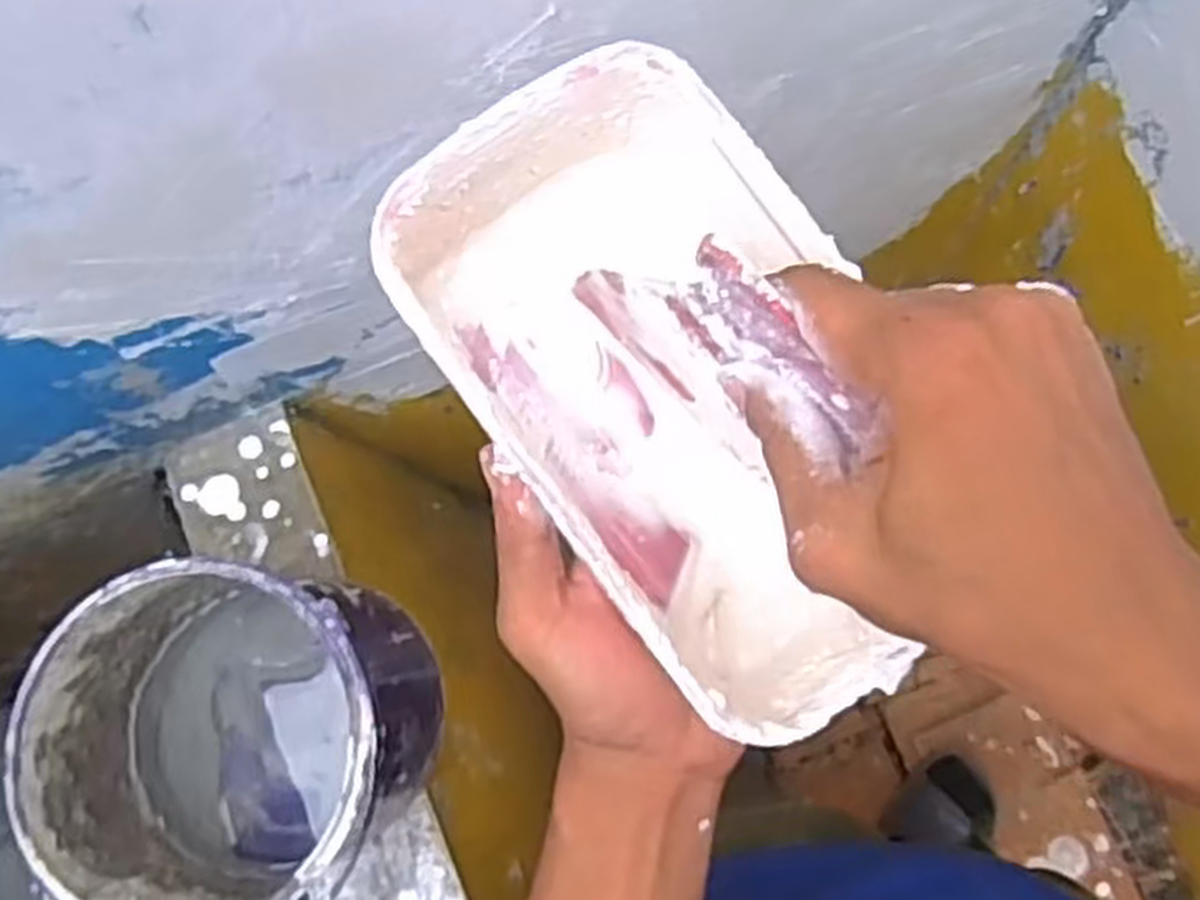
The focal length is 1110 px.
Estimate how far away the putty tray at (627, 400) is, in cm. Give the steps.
Edges: (485, 112), (911, 671)
Actual size ≈ 21.3 cm
Apparent size = √((911 − 485)² + (671 − 112)²) = 703 px
Depth = focal length × actual size ÷ apparent size = 1110 × 21.3 ÷ 703 = 33.6 cm
